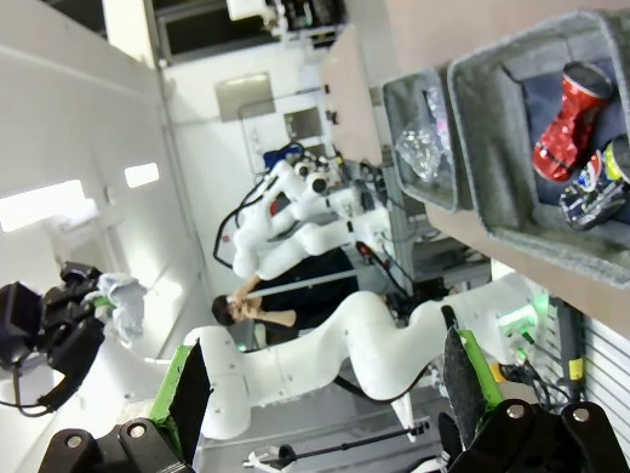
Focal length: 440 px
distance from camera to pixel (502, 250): 667 millimetres
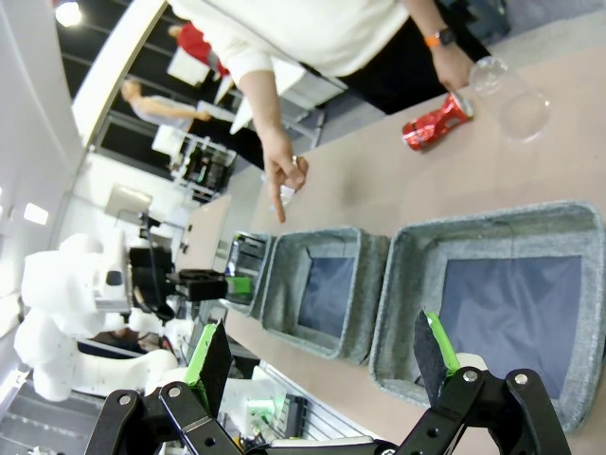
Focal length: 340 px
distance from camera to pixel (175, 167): 5309 millimetres
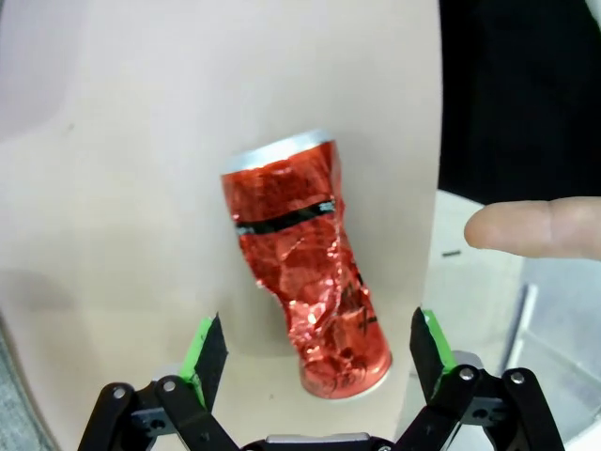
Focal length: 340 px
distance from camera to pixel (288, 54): 161 millimetres
